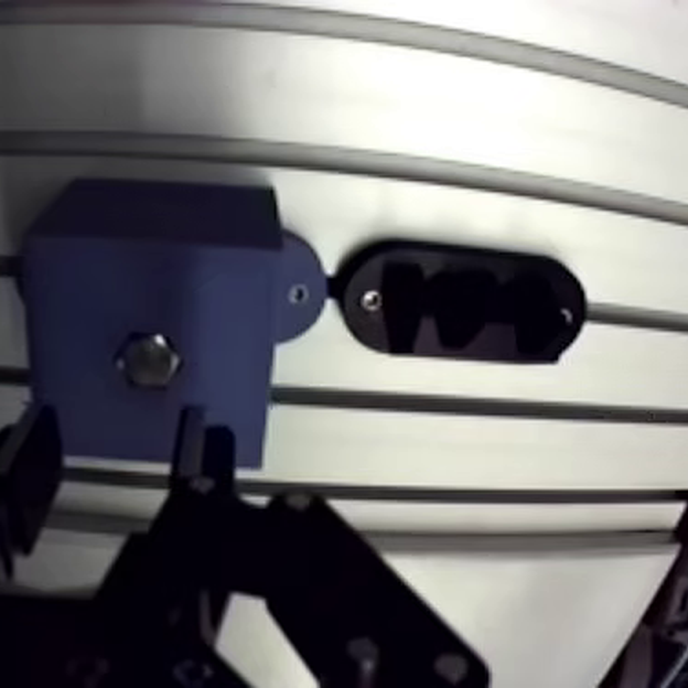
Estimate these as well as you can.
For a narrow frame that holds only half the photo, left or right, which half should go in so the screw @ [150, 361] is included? left
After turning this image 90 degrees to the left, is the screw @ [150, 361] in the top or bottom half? bottom
